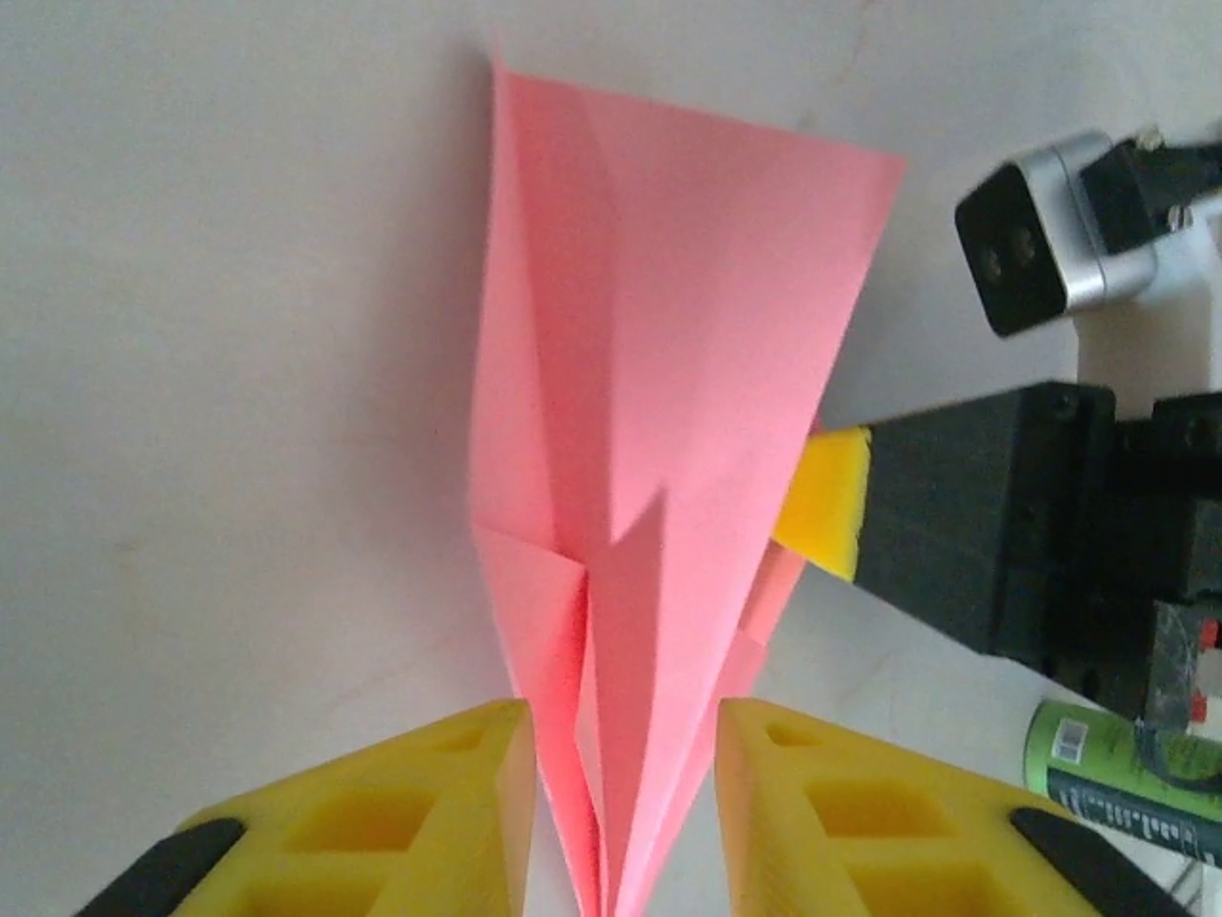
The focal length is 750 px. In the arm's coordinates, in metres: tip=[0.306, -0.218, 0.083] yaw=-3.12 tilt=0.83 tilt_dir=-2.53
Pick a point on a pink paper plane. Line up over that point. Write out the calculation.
Pink paper plane: pixel (652, 310)
Where the gripper would land: (386, 636)
Gap right in the picture ≈ 0.033 m
Gap up in the picture ≈ 0.060 m
Picture right, in the arm's axes = (cos(yaw), sin(yaw)) = (cos(-3.12), sin(-3.12)) = (-1.000, -0.022)
Picture up, in the arm's axes = (-sin(yaw), cos(yaw)) = (0.022, -1.000)
Move = gap right * picture right + gap up * picture up = 0.033 * (-1.000, -0.022) + 0.060 * (0.022, -1.000) = (-0.032, -0.061) m
New position = tip + move = (0.306, -0.218) + (-0.032, -0.061) = (0.274, -0.279) m
Length of the move = sqrt((-0.032)^2 + (-0.061)^2) = 0.069 m
Already lined up (within 0.02 m)? 0.069 >= 0.02, so no
